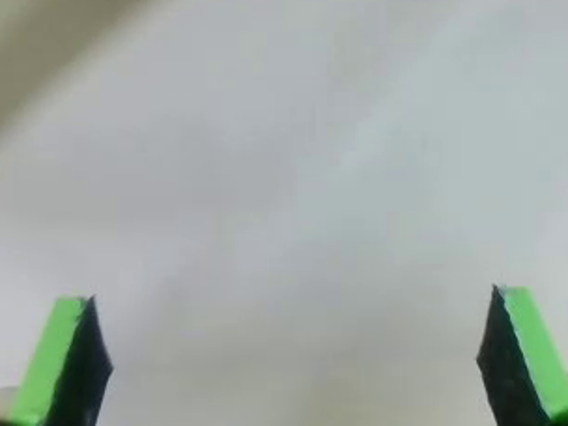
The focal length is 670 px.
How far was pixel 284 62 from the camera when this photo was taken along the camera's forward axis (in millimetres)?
265

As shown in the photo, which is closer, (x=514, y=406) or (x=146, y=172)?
(x=514, y=406)

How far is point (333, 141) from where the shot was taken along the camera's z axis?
0.265m

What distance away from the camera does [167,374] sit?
0.277 metres

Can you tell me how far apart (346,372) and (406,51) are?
132mm

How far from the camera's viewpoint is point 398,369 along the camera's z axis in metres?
0.267

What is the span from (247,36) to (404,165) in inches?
3.22

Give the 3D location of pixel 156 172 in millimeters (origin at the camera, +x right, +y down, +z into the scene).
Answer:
(-53, -16, 273)

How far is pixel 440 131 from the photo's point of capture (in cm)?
26.0

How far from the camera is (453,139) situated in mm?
260

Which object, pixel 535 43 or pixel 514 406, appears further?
pixel 535 43

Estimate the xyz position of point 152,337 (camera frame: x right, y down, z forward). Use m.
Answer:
(-0.055, 0.052, 0.277)

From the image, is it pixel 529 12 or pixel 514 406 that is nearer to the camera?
pixel 514 406

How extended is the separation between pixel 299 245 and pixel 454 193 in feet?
0.214

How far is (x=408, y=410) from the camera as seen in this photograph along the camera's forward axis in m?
0.268

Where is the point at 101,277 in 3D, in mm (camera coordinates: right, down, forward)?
(-77, 28, 277)

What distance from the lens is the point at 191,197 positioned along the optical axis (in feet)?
0.892

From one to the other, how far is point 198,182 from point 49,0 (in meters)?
0.105

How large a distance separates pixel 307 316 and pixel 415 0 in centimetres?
13.5

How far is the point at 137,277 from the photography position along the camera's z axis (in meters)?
0.276

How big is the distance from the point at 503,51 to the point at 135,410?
0.215m
